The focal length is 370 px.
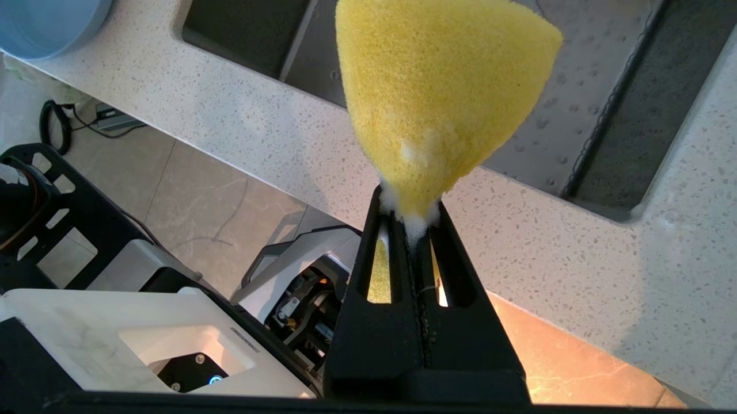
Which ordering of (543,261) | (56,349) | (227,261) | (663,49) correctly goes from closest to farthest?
(56,349)
(543,261)
(663,49)
(227,261)

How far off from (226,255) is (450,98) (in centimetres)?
150.6

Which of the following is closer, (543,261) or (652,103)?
(543,261)

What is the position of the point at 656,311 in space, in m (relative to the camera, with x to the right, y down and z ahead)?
(0.236, 0.088, 0.296)

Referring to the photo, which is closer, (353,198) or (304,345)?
(353,198)

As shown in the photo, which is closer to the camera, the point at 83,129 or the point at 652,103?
the point at 652,103

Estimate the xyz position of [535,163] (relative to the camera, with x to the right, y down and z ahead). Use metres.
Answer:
(0.242, -0.061, 0.530)

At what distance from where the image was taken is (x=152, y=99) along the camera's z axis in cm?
42.7

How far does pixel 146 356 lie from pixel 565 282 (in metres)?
0.358

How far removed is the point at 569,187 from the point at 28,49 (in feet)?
2.379

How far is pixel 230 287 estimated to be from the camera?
1441mm

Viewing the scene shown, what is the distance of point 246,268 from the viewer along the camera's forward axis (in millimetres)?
1430

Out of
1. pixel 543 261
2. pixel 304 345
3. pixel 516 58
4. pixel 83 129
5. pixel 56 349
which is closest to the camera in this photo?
pixel 516 58

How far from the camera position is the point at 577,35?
0.522 m

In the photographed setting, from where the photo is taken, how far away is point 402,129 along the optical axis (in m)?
0.090

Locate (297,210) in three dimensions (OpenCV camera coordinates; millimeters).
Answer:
(-269, 19, 1396)

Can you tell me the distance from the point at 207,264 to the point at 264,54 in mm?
1135

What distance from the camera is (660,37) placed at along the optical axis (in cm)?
45.3

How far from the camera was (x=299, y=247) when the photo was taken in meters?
1.102

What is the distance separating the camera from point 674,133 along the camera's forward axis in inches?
12.19

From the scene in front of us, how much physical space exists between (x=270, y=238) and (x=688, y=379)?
1.295 m

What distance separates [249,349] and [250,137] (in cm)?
22.7

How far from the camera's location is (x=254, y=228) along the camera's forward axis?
1.440 m
